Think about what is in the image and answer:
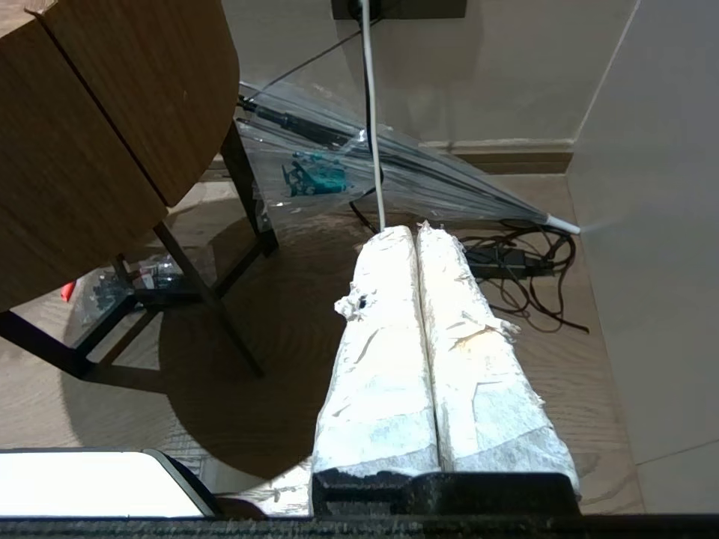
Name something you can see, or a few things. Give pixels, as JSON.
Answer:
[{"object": "clear umbrella", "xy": [400, 171]}]

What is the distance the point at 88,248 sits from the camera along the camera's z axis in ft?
1.07

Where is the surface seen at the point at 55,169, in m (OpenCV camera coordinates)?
(-0.170, -0.056, 0.273)

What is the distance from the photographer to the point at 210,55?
33.7 cm

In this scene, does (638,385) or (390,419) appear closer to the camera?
(390,419)

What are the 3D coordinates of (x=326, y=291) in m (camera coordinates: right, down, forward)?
(-0.054, 0.038, 0.809)

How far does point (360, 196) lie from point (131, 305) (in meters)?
0.41

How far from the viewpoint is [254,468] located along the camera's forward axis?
703mm

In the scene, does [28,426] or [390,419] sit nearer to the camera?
[390,419]

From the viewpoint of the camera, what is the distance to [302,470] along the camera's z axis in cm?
70.0

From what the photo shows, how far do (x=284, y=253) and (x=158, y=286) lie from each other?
215 millimetres

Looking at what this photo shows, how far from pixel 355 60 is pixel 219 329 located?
47.1 centimetres

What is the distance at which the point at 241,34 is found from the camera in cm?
68.0

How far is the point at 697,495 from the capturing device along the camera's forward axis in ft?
1.72

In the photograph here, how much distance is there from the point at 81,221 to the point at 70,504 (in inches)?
11.30

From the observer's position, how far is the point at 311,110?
30.74 inches

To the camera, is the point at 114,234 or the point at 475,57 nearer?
the point at 114,234

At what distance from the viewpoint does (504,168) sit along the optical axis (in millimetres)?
897
